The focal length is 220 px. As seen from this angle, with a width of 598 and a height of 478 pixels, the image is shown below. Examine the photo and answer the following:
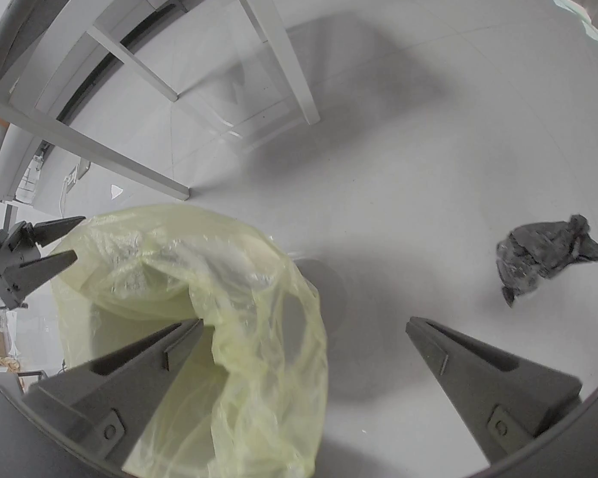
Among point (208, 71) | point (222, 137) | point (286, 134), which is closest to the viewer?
point (286, 134)

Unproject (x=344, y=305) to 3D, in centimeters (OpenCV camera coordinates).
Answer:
(7.0, 10.5, 34.2)

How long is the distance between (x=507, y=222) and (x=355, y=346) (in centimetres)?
31.3

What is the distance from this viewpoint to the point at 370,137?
0.36 metres

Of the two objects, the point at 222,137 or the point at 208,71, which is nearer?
the point at 222,137

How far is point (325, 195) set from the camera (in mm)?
373

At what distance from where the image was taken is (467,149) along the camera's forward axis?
303mm

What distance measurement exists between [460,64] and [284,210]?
486 mm

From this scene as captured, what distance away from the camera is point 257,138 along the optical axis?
435 millimetres

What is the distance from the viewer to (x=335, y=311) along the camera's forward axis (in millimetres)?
346

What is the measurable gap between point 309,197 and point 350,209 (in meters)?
0.08

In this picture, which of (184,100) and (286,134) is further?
(184,100)

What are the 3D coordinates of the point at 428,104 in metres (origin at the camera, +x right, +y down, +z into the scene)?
(0.243, -0.246, 0.331)

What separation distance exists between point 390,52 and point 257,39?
397 mm

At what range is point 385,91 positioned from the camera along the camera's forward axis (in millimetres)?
359

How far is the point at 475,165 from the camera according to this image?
0.30 meters

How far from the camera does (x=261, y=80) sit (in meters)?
0.46

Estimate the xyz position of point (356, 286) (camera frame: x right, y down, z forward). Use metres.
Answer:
(0.089, 0.075, 0.340)

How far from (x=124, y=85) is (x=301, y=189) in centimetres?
112.2

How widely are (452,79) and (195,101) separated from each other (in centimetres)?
65.0

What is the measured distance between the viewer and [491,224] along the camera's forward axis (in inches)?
11.09

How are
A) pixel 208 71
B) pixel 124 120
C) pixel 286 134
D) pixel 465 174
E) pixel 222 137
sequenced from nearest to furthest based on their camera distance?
pixel 465 174 < pixel 286 134 < pixel 222 137 < pixel 208 71 < pixel 124 120

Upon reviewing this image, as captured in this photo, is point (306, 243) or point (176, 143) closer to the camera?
point (306, 243)
